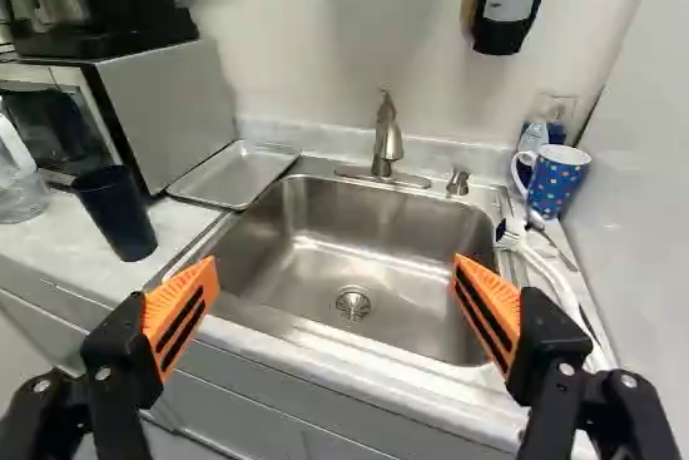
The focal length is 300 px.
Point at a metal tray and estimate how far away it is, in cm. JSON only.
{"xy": [227, 182], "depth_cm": 79.9}
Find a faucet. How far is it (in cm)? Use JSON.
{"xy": [388, 148], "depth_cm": 74.1}
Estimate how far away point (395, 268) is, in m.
0.803
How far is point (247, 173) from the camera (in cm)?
84.0
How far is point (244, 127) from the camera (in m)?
0.983
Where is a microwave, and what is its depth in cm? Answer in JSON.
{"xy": [152, 110], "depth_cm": 67.0}
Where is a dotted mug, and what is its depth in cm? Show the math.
Position in the image: (559, 164)
Edge pixels: (519, 153), (574, 192)
Apparent size = sqrt((574 - 519)^2 + (192 - 153)^2) = 67 px
True size: about 14.0 cm
Distance from the camera = focal length * true size / apparent size = 300 * 14.0 / 67 = 62.7 cm
